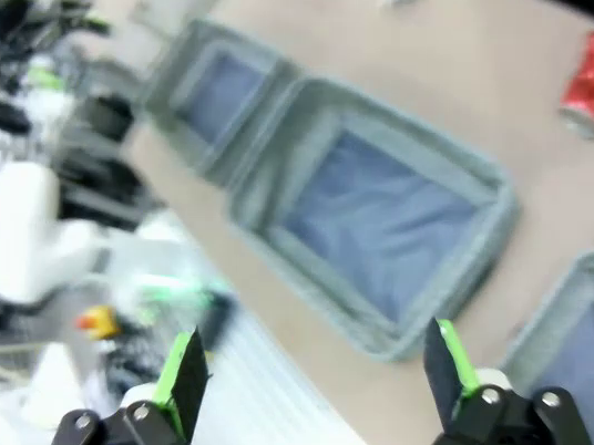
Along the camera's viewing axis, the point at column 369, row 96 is 17 inches out.
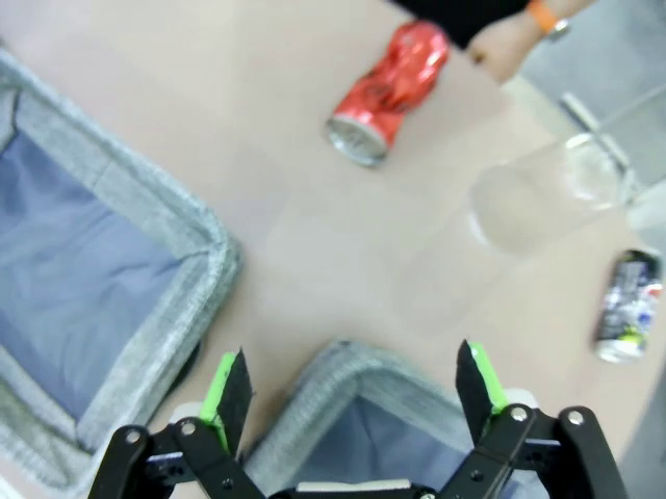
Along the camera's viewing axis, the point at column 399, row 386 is 10 inches out.
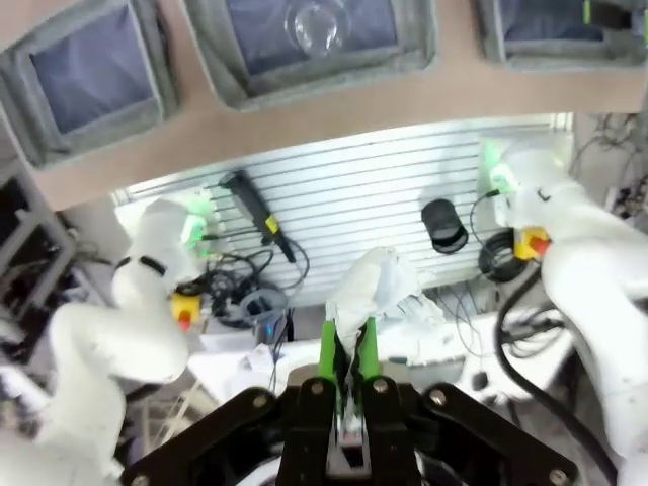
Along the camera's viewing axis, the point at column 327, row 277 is 36 inches out.
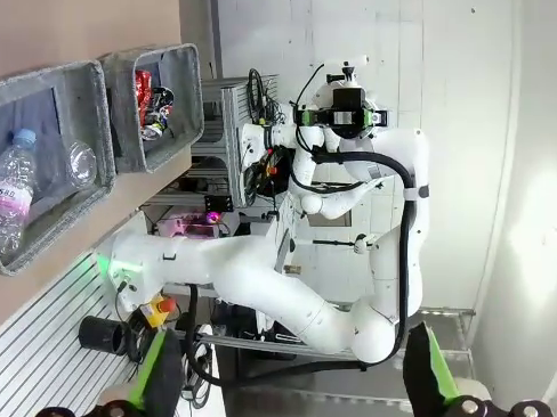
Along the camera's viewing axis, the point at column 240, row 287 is 34 inches out.
